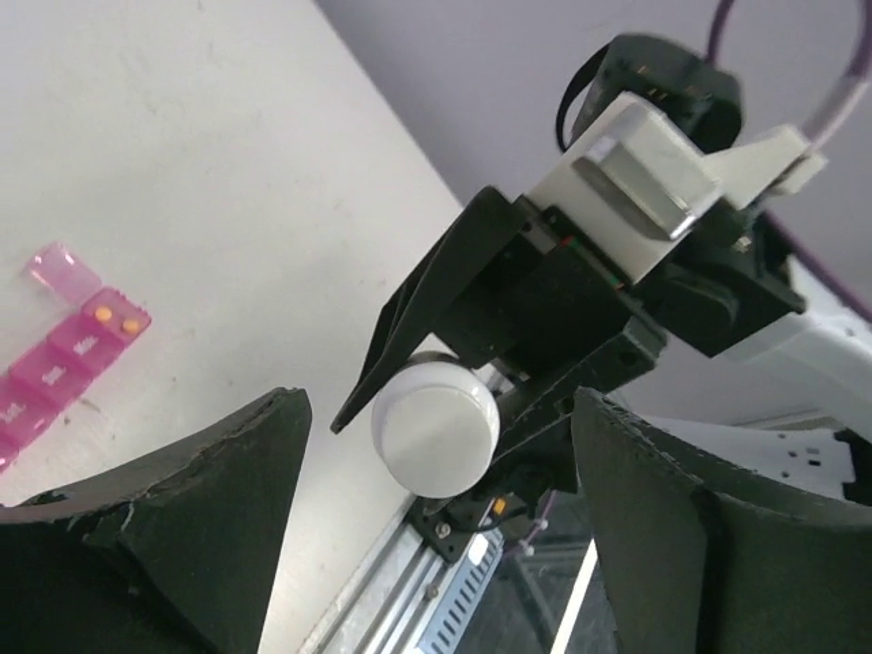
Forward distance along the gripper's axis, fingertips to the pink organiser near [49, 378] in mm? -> About 105 millimetres
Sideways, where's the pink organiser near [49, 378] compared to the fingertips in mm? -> Left: 244 millimetres
